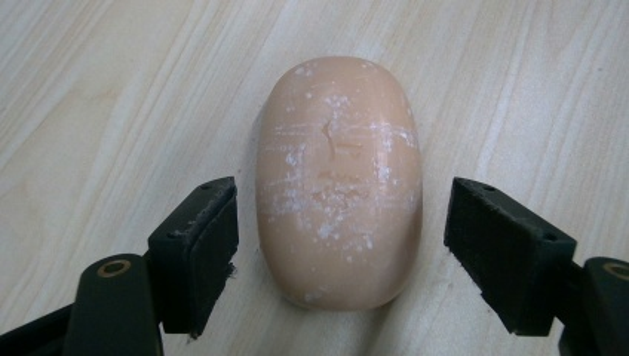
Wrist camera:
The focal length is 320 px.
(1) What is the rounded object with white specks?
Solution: It looks like a bar of soap.
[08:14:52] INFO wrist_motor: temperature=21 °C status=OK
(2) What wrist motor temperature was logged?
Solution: The wrist motor temperature was logged as 21 °C.
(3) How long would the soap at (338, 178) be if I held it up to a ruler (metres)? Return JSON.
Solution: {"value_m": 0.088}
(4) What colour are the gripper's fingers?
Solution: The gripper's fingers are black.
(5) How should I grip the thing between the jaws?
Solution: Close the jaws evenly on its two long sides with a gentle but firm grip, as its smooth, rounded surface could slip.
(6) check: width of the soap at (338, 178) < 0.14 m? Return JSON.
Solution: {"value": true}
